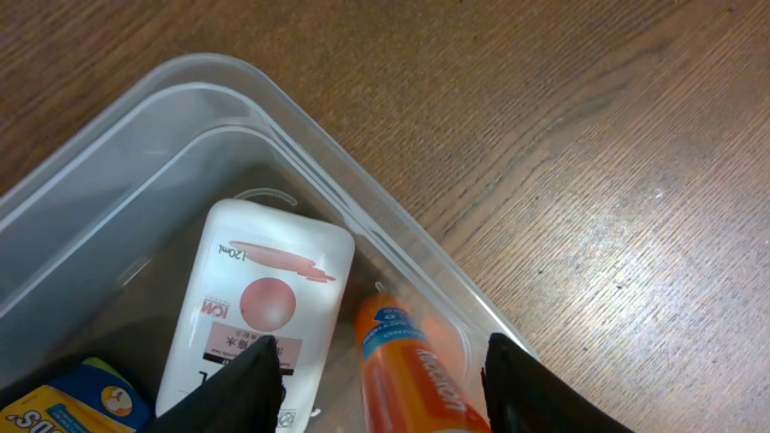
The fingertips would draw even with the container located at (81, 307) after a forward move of 6.1 cm.
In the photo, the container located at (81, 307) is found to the left of the gripper.
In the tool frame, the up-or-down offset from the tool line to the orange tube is 1.4 cm down.
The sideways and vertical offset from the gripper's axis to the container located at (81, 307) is 13.0 cm left and 3.6 cm down.
